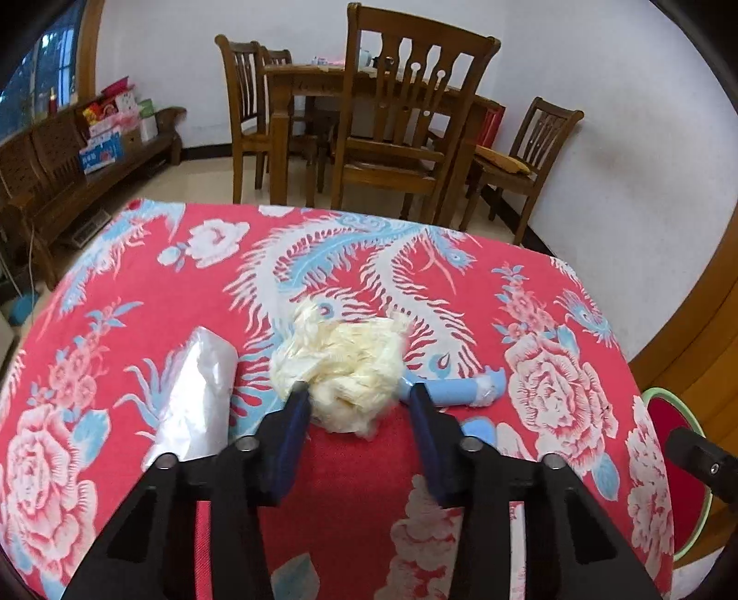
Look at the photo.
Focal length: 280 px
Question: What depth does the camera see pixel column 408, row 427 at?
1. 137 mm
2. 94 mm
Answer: 1

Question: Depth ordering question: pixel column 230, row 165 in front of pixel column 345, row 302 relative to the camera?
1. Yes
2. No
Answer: 2

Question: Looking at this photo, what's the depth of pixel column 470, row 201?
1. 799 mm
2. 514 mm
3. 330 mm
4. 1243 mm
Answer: 4

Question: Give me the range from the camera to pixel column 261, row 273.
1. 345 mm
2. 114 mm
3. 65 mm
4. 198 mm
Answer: 4

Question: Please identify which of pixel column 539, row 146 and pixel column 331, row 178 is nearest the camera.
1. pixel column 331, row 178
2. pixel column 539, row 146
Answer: 2

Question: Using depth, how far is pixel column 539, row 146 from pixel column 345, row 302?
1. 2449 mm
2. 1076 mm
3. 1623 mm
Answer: 3

